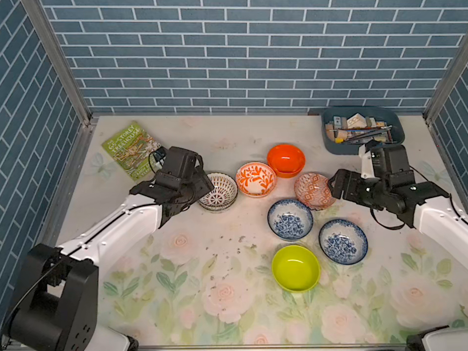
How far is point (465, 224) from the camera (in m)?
0.540
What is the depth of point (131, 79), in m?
1.155
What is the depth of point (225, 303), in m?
0.847
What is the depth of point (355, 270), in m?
0.899
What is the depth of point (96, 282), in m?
0.458
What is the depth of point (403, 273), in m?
0.895
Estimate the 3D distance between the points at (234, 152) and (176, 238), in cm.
32.4
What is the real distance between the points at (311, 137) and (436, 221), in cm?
63.6
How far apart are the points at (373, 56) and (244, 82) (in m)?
0.401
